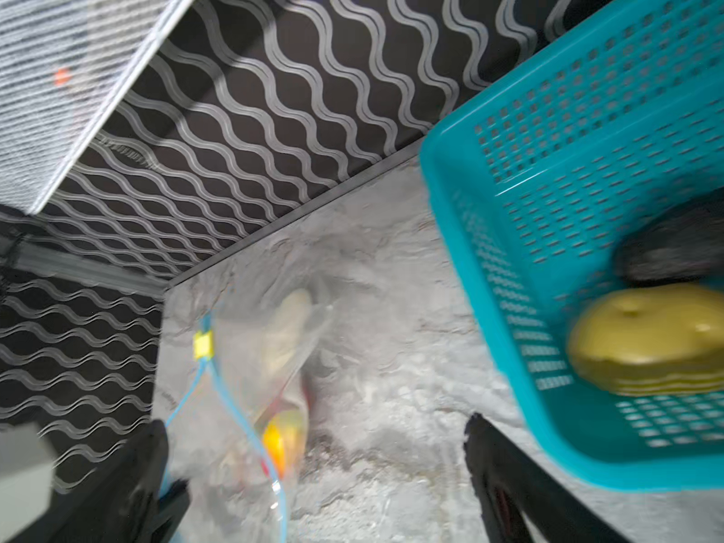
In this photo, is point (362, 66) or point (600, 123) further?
point (362, 66)

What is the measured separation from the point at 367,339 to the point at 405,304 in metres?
0.063

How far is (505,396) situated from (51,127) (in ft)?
1.396

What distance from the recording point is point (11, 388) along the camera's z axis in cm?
45.1

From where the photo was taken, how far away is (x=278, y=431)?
0.323m

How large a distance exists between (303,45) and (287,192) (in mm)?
228

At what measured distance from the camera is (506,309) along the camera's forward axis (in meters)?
0.242

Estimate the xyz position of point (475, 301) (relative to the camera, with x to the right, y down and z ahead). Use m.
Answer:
(0.079, 0.020, 0.233)

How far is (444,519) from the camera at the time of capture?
301mm

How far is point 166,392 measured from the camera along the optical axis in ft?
1.875

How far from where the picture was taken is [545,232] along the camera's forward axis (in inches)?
12.49

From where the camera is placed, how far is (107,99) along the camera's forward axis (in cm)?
17.8

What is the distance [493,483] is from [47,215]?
0.705m

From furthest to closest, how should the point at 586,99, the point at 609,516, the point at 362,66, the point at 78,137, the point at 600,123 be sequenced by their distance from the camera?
the point at 362,66 → the point at 600,123 → the point at 586,99 → the point at 609,516 → the point at 78,137

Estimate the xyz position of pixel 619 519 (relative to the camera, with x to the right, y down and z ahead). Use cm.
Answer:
(18.1, 16.6, 25.3)

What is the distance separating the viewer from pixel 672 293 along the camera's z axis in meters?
0.232

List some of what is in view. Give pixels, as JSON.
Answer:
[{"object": "yellow slider", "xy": [203, 344]}]

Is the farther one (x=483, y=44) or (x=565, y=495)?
(x=483, y=44)
